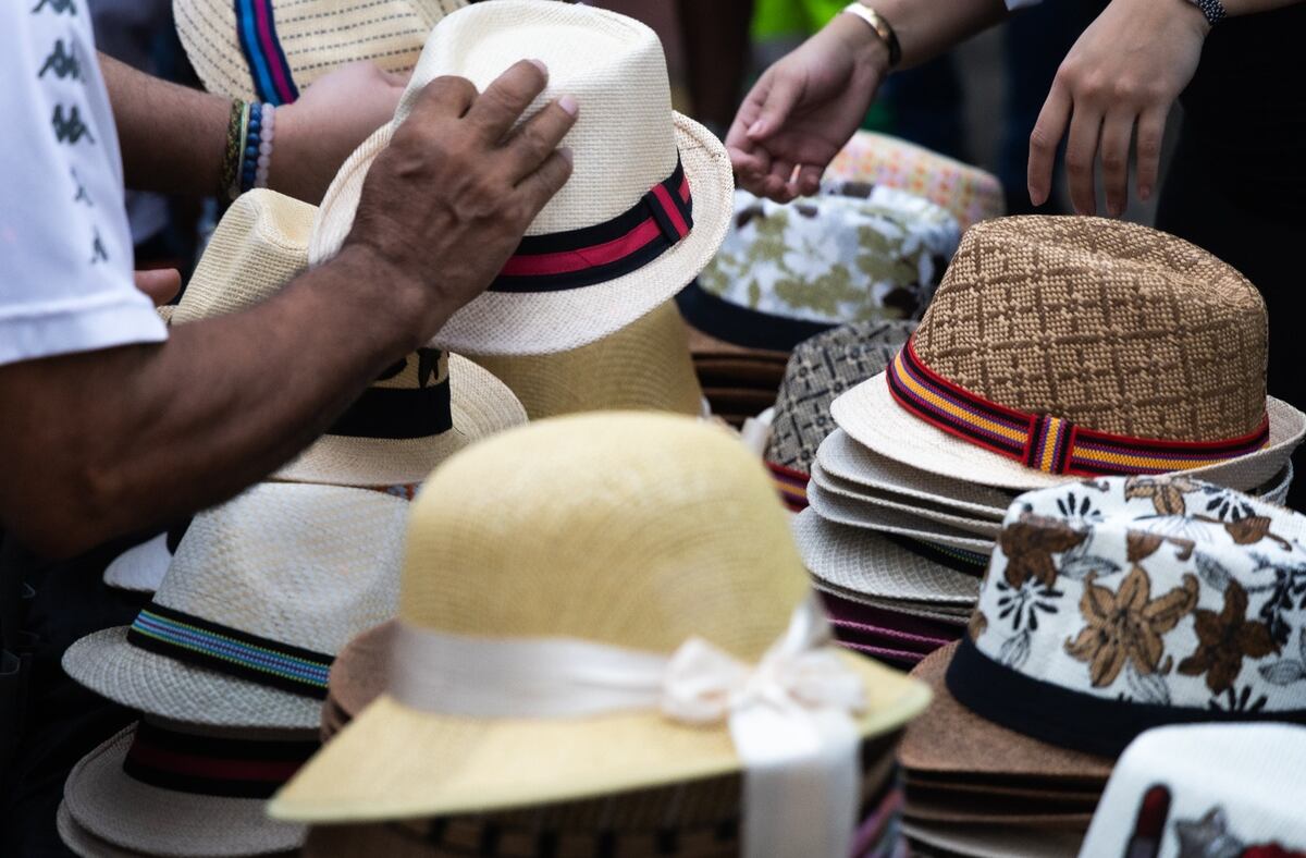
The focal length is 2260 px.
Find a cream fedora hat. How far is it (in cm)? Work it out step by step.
Position in the image: (392, 404)
Edge pixels: (214, 231), (446, 456)
Size in the image = √((446 - 214)² + (456 - 231)²) = 323 px
True size ≈ 19.4 cm
Depth = focal length × true size / size in the image = 2260 × 19.4 / 323 = 135.7 cm
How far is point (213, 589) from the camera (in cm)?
125.7
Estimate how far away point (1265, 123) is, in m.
1.421
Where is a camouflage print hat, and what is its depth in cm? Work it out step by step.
Position in the image: (821, 266)
Edge pixels: (679, 302), (959, 231)
Size in the image = √((959 - 679)² + (302 - 231)²) = 289 px
True size ≈ 21.6 cm
Depth = focal length × true size / size in the image = 2260 × 21.6 / 289 = 168.9 cm
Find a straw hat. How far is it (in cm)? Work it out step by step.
Position in the image: (579, 591)
Edge pixels: (270, 811), (772, 492)
Size in the image = √((772 - 270)² + (811 - 492)²) = 595 px
True size ≈ 25.1 cm
Depth = focal length × true size / size in the image = 2260 × 25.1 / 595 = 95.3 cm
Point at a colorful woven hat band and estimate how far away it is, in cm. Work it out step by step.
Position in the image: (1047, 431)
Edge pixels: (890, 392), (1261, 446)
Size in the image = √((1261 - 890)² + (446 - 392)²) = 375 px
True size ≈ 20.6 cm
Depth = focal length × true size / size in the image = 2260 × 20.6 / 375 = 124.1 cm
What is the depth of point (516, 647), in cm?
95.0
